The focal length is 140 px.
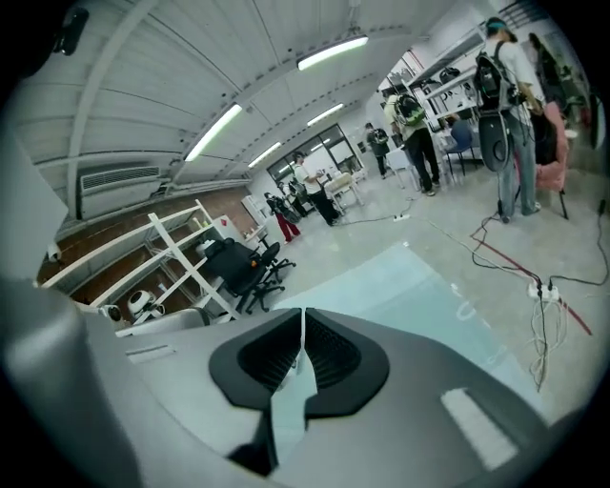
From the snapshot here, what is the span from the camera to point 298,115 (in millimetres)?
3272

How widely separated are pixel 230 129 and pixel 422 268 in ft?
12.010

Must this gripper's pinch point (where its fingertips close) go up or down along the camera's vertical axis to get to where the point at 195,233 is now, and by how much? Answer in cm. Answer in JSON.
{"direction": "up", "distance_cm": 15.1}

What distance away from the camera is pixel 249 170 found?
5066mm

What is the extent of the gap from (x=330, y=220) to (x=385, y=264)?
2748mm

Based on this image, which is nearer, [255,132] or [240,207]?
[255,132]

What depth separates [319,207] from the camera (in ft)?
9.995

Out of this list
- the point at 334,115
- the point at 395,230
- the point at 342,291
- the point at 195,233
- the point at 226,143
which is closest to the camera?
the point at 342,291

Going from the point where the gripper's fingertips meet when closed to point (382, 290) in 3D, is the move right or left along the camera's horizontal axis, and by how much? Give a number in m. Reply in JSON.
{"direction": "right", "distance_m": 0.247}

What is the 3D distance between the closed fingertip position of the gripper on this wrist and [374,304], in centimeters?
37.6

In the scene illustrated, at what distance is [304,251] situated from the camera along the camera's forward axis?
287.5 cm

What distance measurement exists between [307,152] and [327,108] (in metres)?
1.708

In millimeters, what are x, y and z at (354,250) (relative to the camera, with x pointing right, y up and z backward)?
(658, -155, -1909)

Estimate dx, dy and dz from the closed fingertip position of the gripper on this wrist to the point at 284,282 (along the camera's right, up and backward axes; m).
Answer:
(-0.343, -0.655, -2.149)

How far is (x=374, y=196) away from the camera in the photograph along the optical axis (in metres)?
3.108

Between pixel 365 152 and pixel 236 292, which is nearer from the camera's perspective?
pixel 236 292

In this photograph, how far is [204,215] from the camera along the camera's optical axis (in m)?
2.565

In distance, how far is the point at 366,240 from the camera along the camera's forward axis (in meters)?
1.917

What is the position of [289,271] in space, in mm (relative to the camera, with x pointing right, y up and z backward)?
(-301, -577, -2520)

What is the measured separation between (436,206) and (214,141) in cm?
410.0

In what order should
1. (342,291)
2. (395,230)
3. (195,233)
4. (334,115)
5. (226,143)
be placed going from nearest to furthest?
(342,291), (395,230), (195,233), (226,143), (334,115)

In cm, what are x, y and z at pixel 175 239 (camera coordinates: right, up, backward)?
(-248.6, -1.6, -219.2)

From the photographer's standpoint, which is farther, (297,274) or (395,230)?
(297,274)

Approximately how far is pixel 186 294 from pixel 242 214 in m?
3.309

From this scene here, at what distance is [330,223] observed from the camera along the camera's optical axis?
3218 mm

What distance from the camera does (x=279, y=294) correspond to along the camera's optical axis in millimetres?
2034

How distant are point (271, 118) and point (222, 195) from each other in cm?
272.0
